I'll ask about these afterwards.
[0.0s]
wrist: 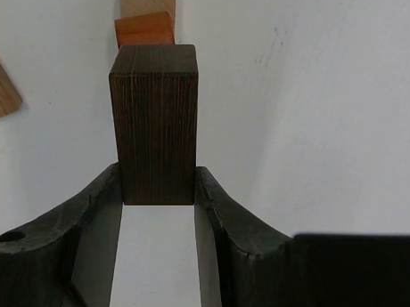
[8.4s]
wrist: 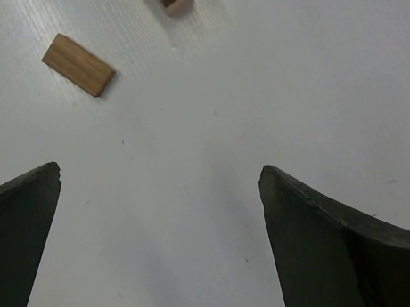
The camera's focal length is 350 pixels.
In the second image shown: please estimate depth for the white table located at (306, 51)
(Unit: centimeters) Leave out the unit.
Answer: 31.2
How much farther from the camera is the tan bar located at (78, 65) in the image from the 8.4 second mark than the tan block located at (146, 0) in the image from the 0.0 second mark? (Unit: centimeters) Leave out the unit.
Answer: 12.1
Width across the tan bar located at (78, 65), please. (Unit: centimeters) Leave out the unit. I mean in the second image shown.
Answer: 2.9
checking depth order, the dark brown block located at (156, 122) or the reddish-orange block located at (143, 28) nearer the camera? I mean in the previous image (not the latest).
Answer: dark brown block
